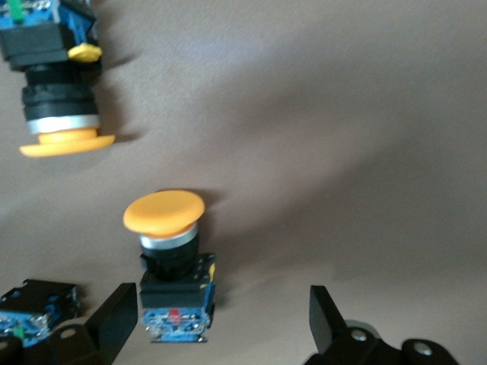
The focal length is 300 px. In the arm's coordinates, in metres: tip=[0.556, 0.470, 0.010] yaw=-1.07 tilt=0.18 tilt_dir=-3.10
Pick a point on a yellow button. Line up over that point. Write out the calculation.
Yellow button: pixel (169, 258)
Where the gripper would land: (229, 274)
Gap right in the picture ~ -0.025 m
Gap up in the picture ~ 0.027 m
Picture right, in the arm's axes = (cos(yaw), sin(yaw)) = (cos(-1.07), sin(-1.07)) = (0.480, -0.877)
Picture up, in the arm's axes = (-sin(yaw), cos(yaw)) = (0.877, 0.480)
Move = gap right * picture right + gap up * picture up = -0.025 * (0.480, -0.877) + 0.027 * (0.877, 0.480) = (0.012, 0.035) m
Target = tip + move = (0.556, 0.470) + (0.012, 0.035) = (0.568, 0.505) m
Length of the move = sqrt(0.012**2 + 0.035**2) = 0.037 m
Lined up already (within 0.02 m)? 0.037 >= 0.02, so no
